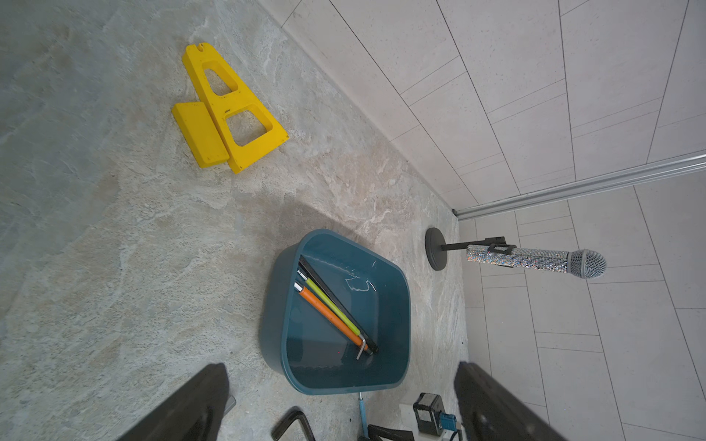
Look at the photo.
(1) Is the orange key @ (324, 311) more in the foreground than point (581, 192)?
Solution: yes
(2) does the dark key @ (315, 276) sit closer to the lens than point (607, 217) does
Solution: yes
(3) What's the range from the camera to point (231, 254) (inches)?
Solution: about 10.6in
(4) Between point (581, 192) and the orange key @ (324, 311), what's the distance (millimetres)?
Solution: about 816mm
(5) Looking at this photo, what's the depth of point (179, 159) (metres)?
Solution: about 0.247m
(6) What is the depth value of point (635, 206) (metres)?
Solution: about 0.631m
